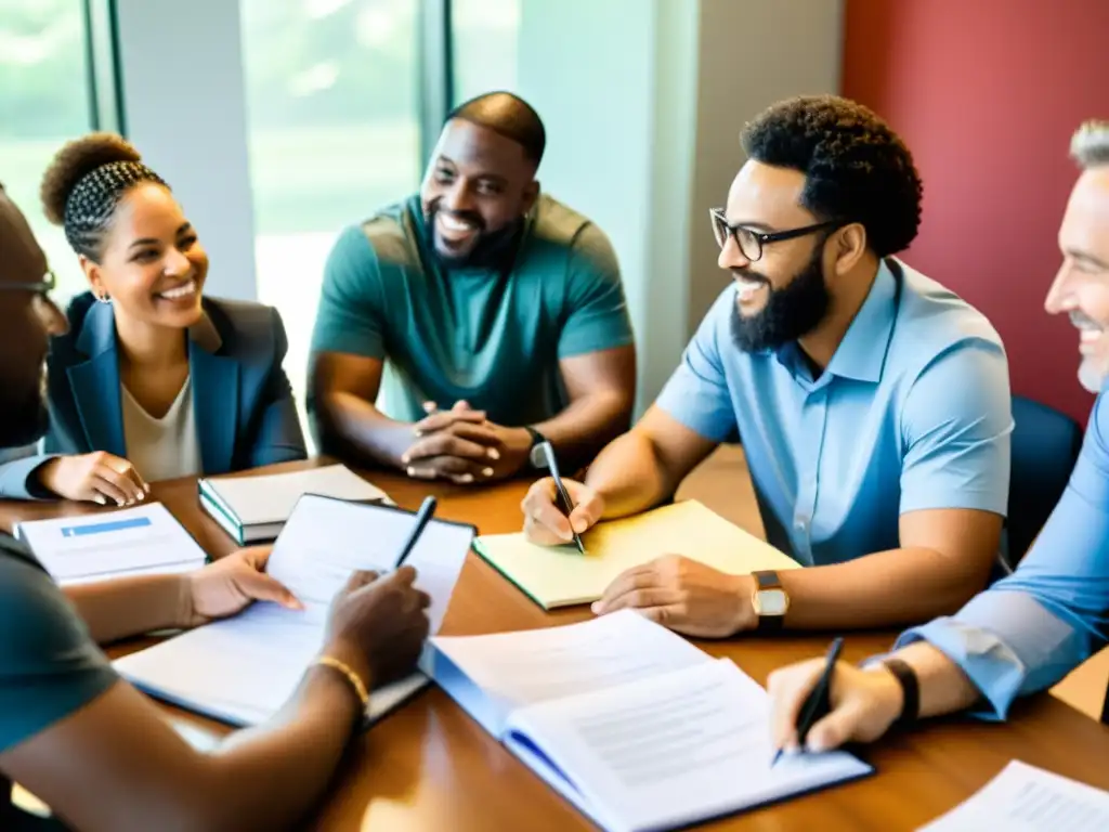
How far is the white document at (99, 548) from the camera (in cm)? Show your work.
Edge pixels: (13, 525), (207, 560)
Actual span across the line of sight ≈ 27.2 cm
Span in pixels = √((207 - 13)² + (560 - 525)²) = 197 px
Focal length ≈ 1200 px
Distance = focal length × actual span / span in pixels = 1200 × 27.2 / 197 = 165.7 cm
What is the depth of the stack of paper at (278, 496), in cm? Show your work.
Edge pixels: (207, 512), (387, 494)
Actual span across the line of sight ≈ 27.9 cm
Span in pixels = √((387 - 207)² + (512 - 494)²) = 181 px
Distance = focal length × actual span / span in pixels = 1200 × 27.9 / 181 = 185.0 cm
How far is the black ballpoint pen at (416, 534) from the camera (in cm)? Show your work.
Edge pixels: (432, 495), (396, 569)
Actual span across the line of sight ≈ 8.8 cm
Span in pixels = √((432 - 396)² + (569 - 495)²) = 82 px
Distance = focal length × actual span / span in pixels = 1200 × 8.8 / 82 = 128.8 cm
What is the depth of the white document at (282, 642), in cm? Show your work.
Edge pixels: (114, 665), (473, 528)
Actual span across the line of sight ≈ 42.4 cm
Span in pixels = √((473 - 114)² + (665 - 528)²) = 384 px
Distance = focal length × actual span / span in pixels = 1200 × 42.4 / 384 = 132.5 cm
